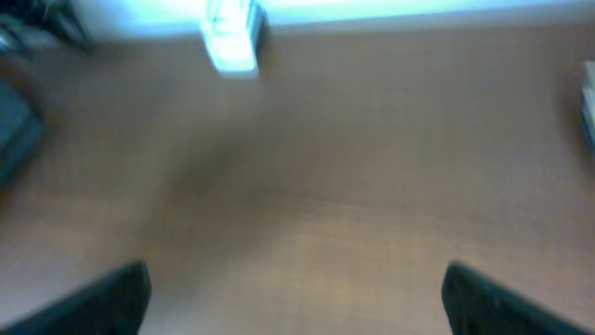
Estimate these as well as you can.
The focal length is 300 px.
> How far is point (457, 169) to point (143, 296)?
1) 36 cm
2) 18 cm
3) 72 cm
1
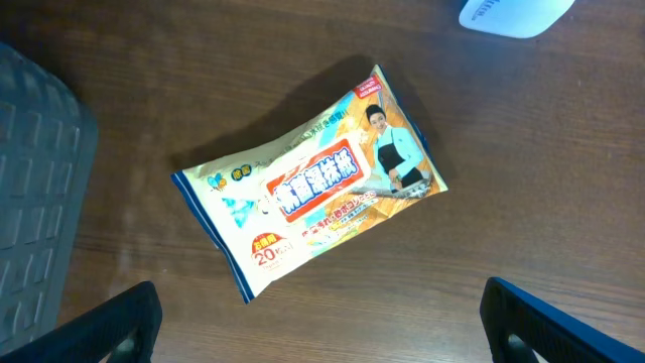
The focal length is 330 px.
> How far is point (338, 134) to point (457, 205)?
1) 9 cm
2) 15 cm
2
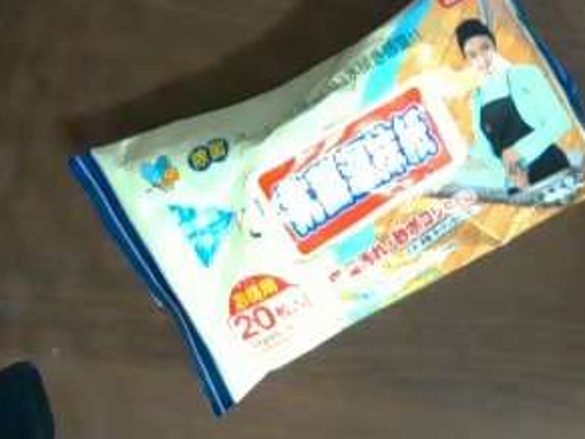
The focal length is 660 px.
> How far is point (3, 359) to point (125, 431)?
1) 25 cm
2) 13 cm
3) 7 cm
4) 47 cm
3
